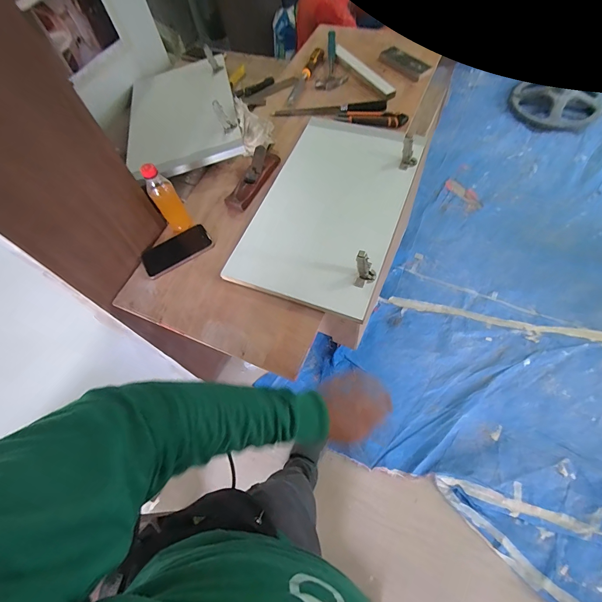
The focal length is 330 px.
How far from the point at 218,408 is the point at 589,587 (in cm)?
138.4

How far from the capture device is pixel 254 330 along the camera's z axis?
0.699 metres

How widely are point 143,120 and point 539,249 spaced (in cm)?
171.3

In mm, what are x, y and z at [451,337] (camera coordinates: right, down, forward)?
(635, 156, 1409)

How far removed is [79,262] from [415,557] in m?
1.293

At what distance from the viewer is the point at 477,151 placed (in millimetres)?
1919

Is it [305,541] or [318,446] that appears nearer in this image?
[305,541]

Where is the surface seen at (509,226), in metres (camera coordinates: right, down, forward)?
(1.020, -0.365, 1.636)

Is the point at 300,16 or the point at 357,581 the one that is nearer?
the point at 357,581

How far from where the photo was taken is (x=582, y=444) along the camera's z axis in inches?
46.20

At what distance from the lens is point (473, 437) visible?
121.2cm

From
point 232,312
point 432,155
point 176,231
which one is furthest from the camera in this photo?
point 432,155

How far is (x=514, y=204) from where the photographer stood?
170.0 centimetres

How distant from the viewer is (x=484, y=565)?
1.114 meters

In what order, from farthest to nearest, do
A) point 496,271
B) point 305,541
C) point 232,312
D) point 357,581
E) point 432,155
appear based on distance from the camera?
point 432,155
point 496,271
point 357,581
point 232,312
point 305,541

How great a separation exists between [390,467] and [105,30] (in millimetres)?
1697

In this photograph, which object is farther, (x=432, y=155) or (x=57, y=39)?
(x=432, y=155)

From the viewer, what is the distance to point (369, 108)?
942mm

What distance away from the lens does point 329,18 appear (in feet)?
5.080

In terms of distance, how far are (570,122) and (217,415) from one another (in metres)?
2.531

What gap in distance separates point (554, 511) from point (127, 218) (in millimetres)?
1516

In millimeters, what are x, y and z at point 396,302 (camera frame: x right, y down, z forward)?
(427, 7, 1494)

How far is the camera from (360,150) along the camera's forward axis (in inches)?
33.36
